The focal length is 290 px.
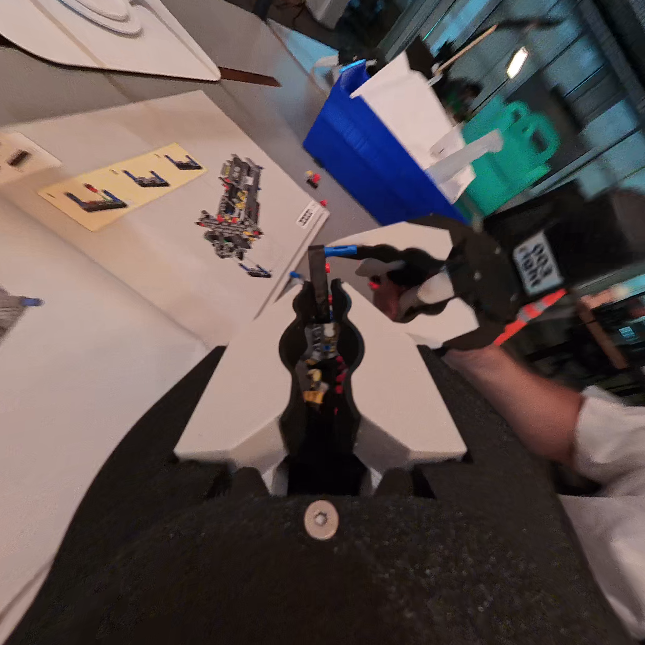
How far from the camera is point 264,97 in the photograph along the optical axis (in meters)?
0.416

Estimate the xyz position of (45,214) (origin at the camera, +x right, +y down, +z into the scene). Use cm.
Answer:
(-15.7, -6.1, 16.4)

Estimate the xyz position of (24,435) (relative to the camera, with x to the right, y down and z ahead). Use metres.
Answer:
(-0.122, 0.046, 0.120)

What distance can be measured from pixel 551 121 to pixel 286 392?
7053mm

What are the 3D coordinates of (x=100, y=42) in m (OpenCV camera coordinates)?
(-0.196, -0.247, 0.253)

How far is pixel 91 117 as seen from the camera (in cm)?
21.4

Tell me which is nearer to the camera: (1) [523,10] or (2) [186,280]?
(2) [186,280]

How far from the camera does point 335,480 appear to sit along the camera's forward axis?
0.194 meters

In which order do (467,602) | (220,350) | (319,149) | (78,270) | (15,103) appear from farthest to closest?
1. (319,149)
2. (15,103)
3. (78,270)
4. (220,350)
5. (467,602)

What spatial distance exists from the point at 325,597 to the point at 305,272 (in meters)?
0.272

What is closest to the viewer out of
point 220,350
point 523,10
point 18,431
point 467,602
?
point 467,602

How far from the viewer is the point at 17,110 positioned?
185 millimetres

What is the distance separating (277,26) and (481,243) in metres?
0.713

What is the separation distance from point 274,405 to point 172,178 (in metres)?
0.241

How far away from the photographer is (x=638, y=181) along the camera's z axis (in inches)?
181.55

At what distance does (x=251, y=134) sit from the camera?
0.350 metres

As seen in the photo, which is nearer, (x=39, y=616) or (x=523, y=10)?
(x=39, y=616)

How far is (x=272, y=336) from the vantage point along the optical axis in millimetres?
100

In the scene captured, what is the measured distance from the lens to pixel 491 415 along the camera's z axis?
0.073 metres

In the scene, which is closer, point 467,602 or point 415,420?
point 467,602

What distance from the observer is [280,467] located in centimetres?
18.4

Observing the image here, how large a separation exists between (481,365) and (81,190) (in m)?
0.403

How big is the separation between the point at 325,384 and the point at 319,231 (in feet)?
0.671
